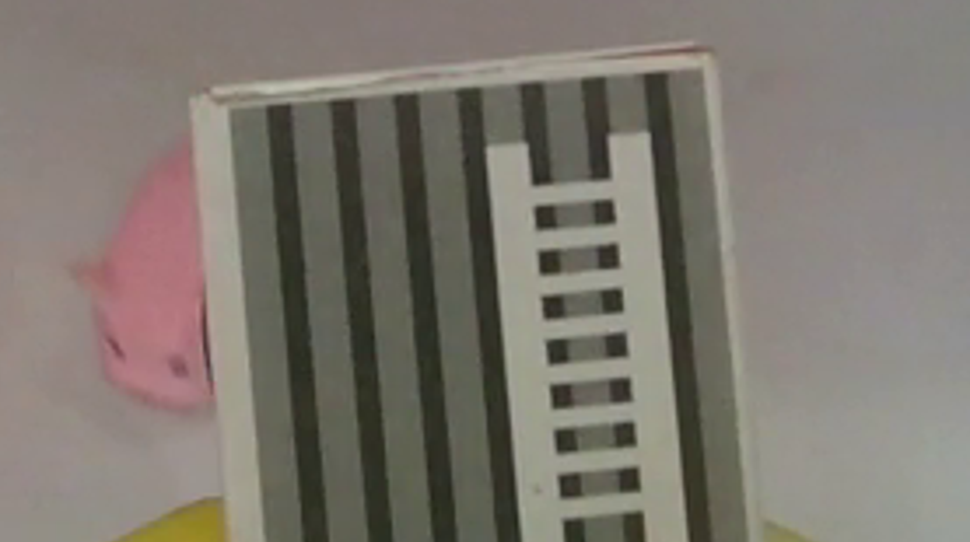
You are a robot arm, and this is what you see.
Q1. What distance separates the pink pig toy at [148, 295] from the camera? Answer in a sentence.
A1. It's about 0.230 meters away.

